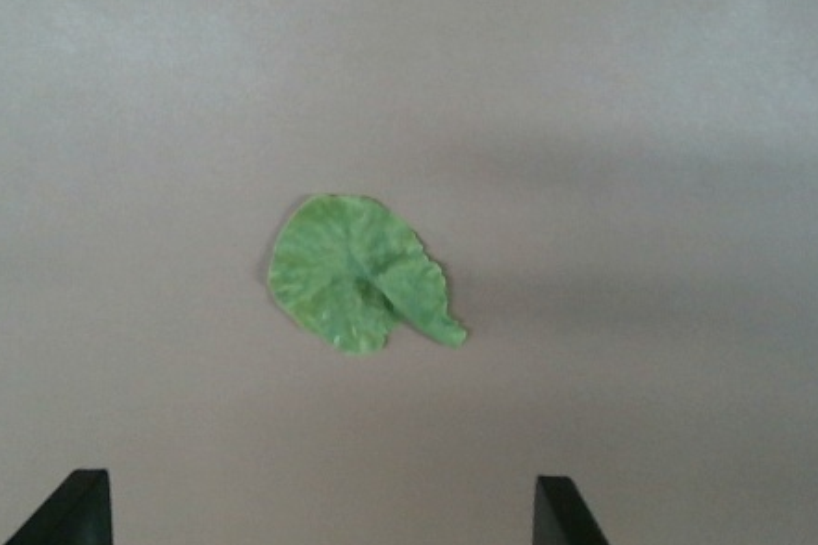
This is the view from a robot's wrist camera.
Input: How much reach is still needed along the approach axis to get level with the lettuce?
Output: 346 millimetres.
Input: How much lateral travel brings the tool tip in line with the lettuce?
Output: Right by 4 millimetres.
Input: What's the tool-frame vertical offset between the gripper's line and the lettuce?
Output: Up by 7 millimetres.
